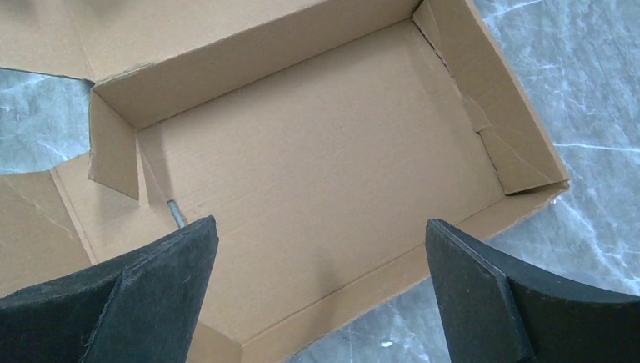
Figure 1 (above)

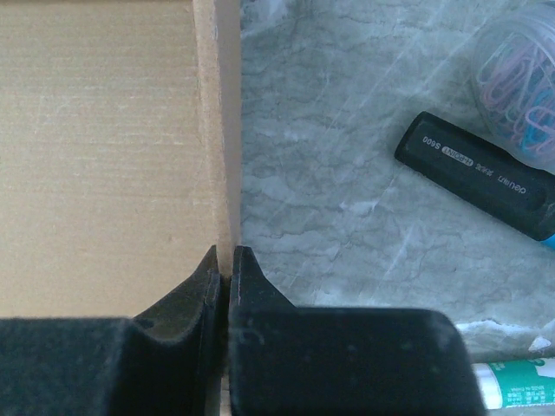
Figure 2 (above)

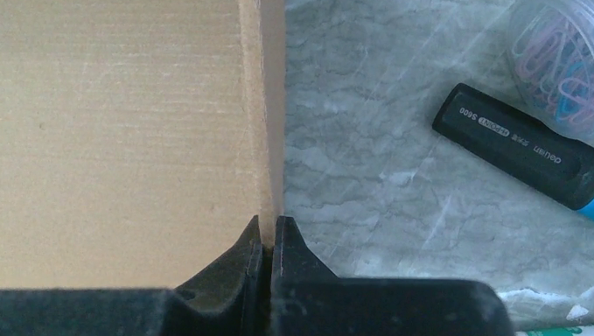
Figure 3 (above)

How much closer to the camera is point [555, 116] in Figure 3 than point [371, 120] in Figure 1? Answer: 5.7 in
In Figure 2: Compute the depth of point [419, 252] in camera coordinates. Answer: 7.4 in
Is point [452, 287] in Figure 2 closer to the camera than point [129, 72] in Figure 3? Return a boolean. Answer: False
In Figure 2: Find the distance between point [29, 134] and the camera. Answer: 6.6 in
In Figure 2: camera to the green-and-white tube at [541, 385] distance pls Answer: 6.9 in
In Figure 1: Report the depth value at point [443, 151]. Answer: 11.9 in
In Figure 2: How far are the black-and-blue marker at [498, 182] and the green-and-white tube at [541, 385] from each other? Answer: 3.7 in
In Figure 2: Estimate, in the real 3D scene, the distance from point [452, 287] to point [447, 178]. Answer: 2.2 in
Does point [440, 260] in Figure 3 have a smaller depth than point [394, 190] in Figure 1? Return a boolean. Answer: True
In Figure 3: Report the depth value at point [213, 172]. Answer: 6.7 in
